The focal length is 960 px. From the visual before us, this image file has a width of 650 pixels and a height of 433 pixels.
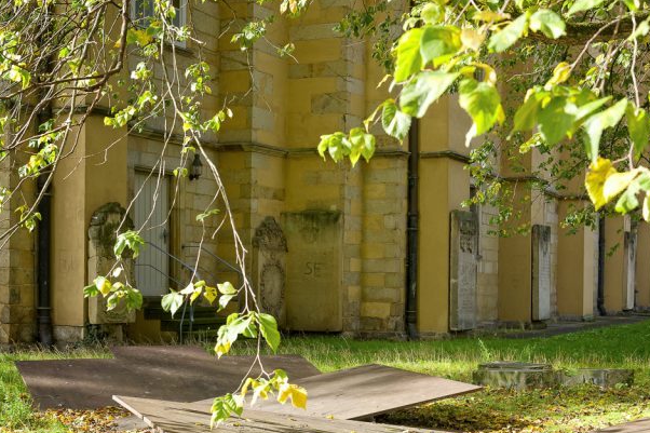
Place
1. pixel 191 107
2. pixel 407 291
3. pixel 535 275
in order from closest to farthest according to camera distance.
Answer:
1. pixel 191 107
2. pixel 407 291
3. pixel 535 275

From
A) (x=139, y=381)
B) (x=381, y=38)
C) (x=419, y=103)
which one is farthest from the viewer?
(x=381, y=38)

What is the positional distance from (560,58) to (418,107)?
964 cm

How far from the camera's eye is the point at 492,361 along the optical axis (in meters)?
13.4

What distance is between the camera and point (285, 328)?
62.9 feet

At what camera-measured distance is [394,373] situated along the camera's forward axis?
9762 mm

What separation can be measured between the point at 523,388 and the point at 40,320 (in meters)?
7.58

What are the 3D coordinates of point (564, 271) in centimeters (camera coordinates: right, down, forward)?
(653, 150, 2570)

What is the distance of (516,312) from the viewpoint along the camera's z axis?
73.7 ft

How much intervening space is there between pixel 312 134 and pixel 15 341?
7349mm

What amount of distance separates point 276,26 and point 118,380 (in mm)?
11191

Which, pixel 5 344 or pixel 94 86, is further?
pixel 5 344

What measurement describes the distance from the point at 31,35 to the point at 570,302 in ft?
69.2

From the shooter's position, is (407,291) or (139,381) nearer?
(139,381)

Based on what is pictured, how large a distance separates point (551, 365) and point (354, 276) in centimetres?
727

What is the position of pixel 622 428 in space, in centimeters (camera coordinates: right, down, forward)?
(213, 151, 665)

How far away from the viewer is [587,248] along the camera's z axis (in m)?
26.0

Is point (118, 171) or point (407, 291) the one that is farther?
point (407, 291)

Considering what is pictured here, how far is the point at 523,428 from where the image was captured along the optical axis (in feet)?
28.5

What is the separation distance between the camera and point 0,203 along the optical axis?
537 cm

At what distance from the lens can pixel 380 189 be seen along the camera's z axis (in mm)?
19206

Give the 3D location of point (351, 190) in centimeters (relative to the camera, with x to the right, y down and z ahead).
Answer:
(53, -51, 1905)

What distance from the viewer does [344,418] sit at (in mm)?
8269
